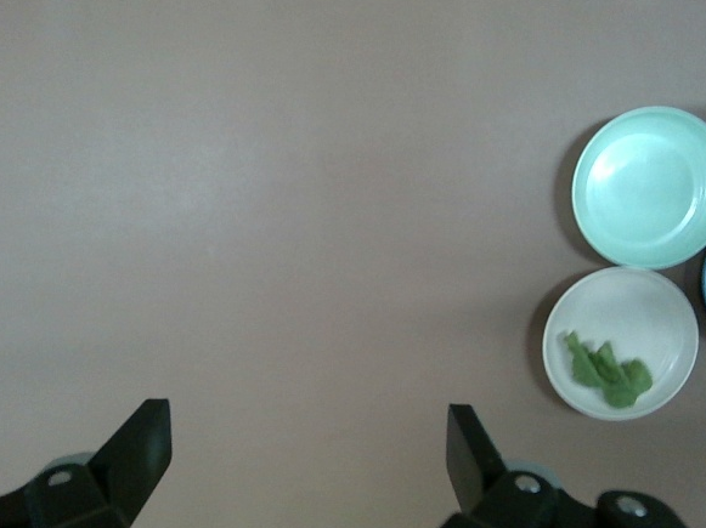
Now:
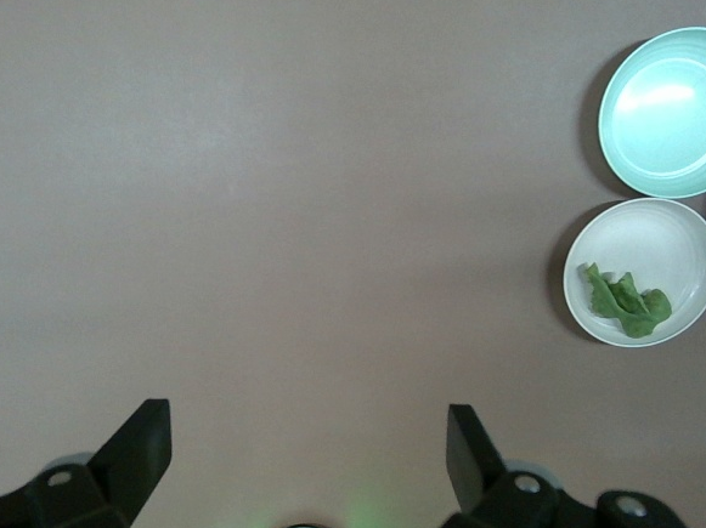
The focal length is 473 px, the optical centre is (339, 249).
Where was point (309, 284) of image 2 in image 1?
[286, 348]
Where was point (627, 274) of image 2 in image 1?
[606, 344]
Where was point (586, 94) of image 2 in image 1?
[560, 165]
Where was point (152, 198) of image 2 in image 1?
[130, 257]
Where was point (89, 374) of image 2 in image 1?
[54, 438]
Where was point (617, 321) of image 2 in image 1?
[599, 390]
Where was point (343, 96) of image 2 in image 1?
[323, 162]
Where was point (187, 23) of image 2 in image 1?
[174, 90]
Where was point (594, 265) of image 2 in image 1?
[574, 333]
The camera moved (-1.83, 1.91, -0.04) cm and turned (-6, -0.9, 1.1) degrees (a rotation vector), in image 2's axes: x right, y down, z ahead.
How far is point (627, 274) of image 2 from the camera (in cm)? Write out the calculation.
In image 1: (606, 344)
Lens distortion: small
With the camera's turn undone = (606, 344) rotated by (6, 0.9, -1.1) degrees = (613, 289)
Shift in y = 289 - 274 = 15 px
Pixels from centre = 289 - 249 = 40 px
Depth = (focal length * move down - pixels from centre * move ahead) / shift = (473 * 1.91 - 40 * (-0.04)) / 15 = (903.43 - (-1.6)) / 15 = 905.03 / 15 = 60.3 cm
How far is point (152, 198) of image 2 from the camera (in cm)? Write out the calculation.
In image 1: (130, 257)
Lens distortion: small
With the camera's turn undone = (130, 257) rotated by (6, 0.9, -1.1) degrees = (138, 211)
Shift in x = 138 - 152 = -14 px
Pixels from centre = 138 - 339 = -201 px
Depth = (focal length * move right - pixels from centre * move ahead) / shift = (473 * (-1.83) - (-201) * (-0.04)) / (-14) = (-865.59 - 8.04) / (-14) = -873.63 / (-14) = 62.4 cm
